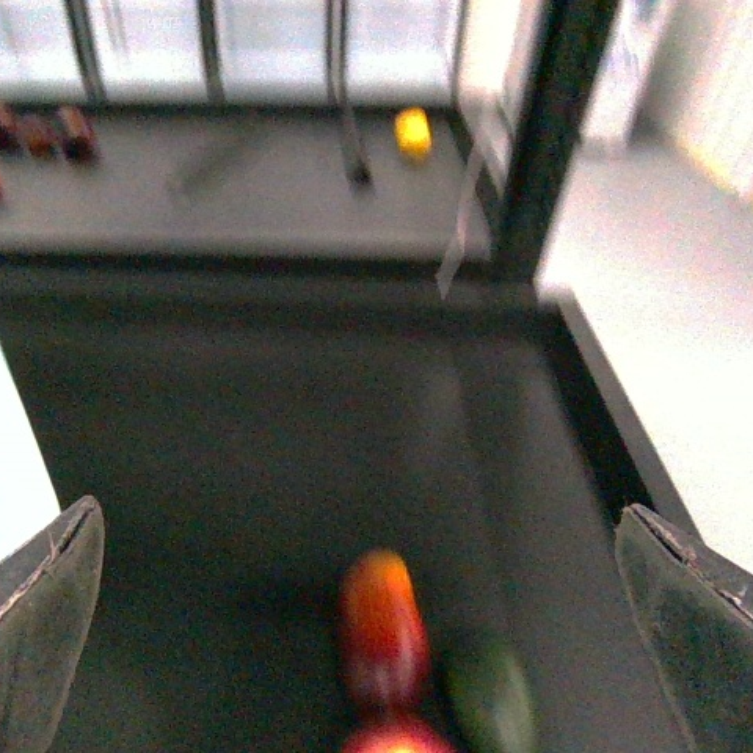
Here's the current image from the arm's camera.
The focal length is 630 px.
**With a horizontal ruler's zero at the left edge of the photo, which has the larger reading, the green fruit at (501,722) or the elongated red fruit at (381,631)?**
the green fruit

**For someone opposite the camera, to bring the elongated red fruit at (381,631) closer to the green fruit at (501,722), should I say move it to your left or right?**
left

